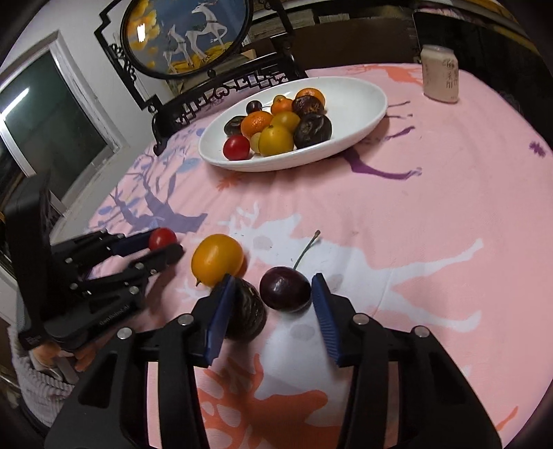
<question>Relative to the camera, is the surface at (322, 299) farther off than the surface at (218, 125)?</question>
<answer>no</answer>
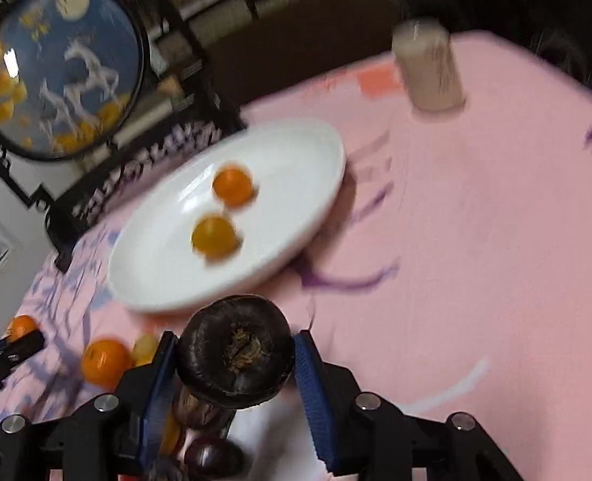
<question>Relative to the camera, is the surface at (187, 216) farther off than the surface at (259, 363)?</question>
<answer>yes</answer>
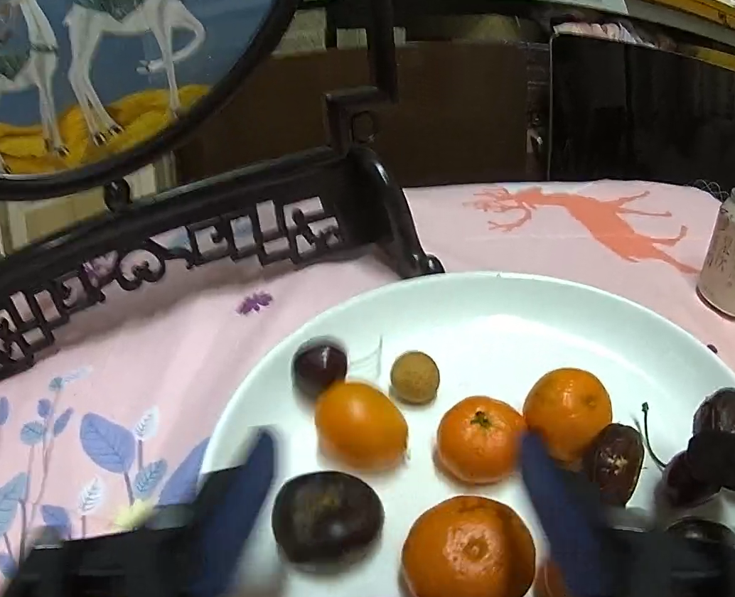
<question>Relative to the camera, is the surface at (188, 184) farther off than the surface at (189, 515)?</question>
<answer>yes</answer>
